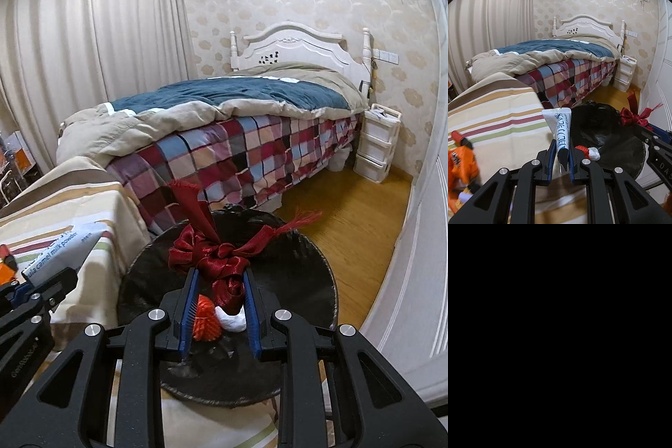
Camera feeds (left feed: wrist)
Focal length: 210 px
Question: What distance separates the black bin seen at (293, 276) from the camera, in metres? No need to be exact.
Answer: 0.30

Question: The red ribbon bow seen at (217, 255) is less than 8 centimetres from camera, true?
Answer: no

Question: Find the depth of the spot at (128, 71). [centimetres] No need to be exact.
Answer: 148

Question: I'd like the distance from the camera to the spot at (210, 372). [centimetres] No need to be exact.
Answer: 22

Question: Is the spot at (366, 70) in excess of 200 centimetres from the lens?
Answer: no

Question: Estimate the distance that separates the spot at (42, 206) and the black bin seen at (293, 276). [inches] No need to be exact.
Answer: 18

